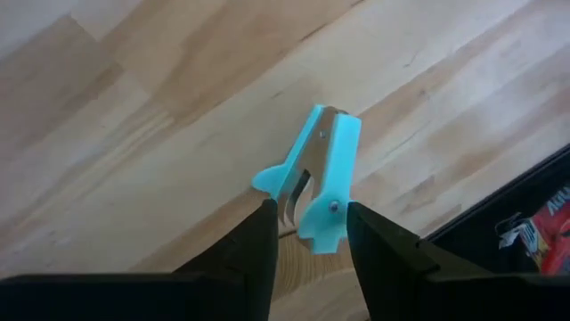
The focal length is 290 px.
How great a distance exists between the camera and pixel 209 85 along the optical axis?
9.1cm

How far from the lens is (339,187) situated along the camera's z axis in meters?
0.102

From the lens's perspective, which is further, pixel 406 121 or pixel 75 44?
pixel 406 121

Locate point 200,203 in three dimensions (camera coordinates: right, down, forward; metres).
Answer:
(-0.037, 0.017, 0.123)

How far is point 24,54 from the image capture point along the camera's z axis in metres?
0.068

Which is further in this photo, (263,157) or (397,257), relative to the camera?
(263,157)

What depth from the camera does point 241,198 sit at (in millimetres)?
131

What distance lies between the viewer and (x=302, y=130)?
0.391ft

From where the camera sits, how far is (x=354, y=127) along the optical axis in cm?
10.5

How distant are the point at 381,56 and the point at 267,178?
6.7 centimetres

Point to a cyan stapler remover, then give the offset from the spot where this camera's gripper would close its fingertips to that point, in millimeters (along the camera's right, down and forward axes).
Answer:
[313,182], offset (0, -12, -2)

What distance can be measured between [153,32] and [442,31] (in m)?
0.107

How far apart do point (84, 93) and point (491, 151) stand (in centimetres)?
23.9

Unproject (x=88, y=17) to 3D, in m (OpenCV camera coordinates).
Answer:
(-0.048, -0.035, 0.069)

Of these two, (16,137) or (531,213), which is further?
(531,213)

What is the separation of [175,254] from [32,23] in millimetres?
105

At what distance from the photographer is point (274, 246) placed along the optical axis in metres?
0.094

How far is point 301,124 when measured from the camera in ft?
0.384
